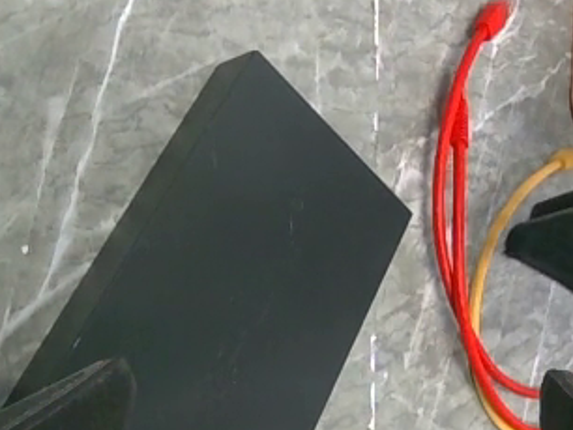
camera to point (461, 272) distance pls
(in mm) Point (461, 272) sits about 362 mm away.
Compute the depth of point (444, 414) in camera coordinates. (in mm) Estimated at 358 mm.
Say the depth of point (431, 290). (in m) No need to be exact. Around 0.36 m.
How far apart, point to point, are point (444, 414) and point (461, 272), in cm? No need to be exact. It comes to 7 cm.
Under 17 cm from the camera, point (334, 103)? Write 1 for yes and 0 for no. 0
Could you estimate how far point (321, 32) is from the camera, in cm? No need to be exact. Roughly 33 cm from the viewpoint.
